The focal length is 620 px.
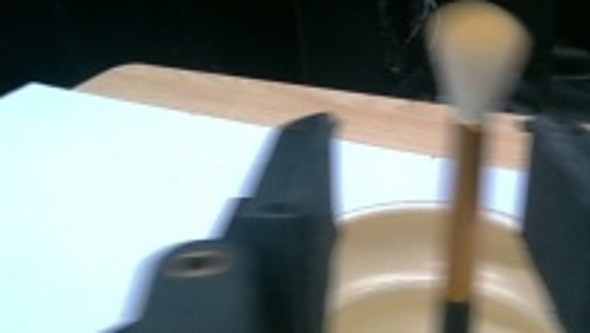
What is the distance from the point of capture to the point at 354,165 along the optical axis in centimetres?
37.7

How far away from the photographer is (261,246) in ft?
0.257

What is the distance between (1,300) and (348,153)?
0.204 m

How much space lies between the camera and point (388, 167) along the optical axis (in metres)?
0.367

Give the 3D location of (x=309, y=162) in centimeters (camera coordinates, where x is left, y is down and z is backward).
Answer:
(-0.2, -0.1, -9.4)

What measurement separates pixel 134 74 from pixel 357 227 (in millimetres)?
495

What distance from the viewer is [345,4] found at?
1.486 metres

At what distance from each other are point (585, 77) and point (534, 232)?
2.016 meters

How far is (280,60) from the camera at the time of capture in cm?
152.8

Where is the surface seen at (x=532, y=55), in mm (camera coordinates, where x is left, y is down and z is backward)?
(-652, -306, -1605)

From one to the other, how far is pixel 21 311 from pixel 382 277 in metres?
0.221

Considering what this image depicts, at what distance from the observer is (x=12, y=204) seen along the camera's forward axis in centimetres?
41.4

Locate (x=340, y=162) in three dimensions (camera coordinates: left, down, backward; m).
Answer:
(-0.029, -0.003, -0.384)

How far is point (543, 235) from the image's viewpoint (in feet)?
0.302

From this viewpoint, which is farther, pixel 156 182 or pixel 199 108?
pixel 199 108

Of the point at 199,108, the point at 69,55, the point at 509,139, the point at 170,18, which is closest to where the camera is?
the point at 509,139

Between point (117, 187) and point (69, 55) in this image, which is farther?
point (69, 55)

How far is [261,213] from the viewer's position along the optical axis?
7.9cm

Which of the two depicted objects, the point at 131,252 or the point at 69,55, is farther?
the point at 69,55

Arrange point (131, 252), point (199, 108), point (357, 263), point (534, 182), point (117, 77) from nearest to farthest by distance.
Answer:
point (534, 182) < point (357, 263) < point (131, 252) < point (199, 108) < point (117, 77)

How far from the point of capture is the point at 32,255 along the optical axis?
36.1 cm

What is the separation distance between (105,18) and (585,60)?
54.42 inches

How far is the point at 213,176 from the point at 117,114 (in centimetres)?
14.6
